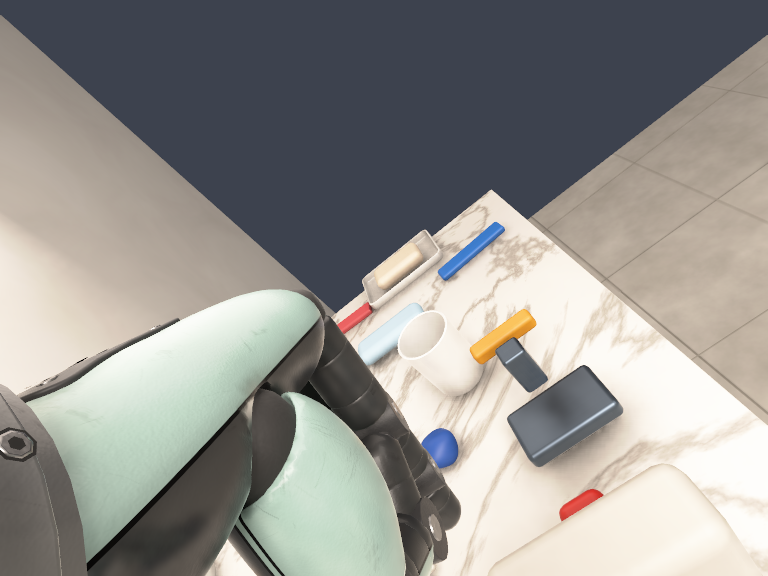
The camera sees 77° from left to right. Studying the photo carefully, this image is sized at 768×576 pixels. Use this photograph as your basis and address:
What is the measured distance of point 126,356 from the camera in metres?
0.079

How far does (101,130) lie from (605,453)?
170.5 centimetres

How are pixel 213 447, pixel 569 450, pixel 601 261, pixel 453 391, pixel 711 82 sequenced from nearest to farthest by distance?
pixel 213 447 → pixel 569 450 → pixel 453 391 → pixel 601 261 → pixel 711 82

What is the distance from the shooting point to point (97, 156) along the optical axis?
1424 mm

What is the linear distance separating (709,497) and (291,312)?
1.397 ft

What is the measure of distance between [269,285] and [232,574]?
50.35 inches

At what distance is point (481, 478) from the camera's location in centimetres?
52.6

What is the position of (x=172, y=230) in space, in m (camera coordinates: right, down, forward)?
(-0.664, -0.181, 1.507)

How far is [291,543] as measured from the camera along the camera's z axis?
0.083 m

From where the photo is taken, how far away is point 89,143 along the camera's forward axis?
1435mm

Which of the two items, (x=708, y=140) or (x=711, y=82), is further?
(x=711, y=82)

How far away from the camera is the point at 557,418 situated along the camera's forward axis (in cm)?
46.3

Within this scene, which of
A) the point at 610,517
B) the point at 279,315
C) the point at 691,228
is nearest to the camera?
the point at 279,315

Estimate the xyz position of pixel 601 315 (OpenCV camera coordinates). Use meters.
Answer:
(0.255, 0.032, 0.562)

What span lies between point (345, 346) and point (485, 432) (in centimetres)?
46.0

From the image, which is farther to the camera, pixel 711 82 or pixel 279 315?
pixel 711 82

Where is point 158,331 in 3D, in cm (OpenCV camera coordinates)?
(-4.5, 0.9, 9.7)

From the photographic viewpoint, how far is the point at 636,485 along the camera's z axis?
0.853 ft

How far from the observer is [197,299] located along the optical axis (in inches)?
53.66

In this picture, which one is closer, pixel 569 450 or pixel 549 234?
pixel 569 450

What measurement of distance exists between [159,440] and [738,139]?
2248 mm

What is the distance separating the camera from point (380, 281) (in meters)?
0.870

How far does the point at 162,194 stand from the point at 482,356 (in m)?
1.449
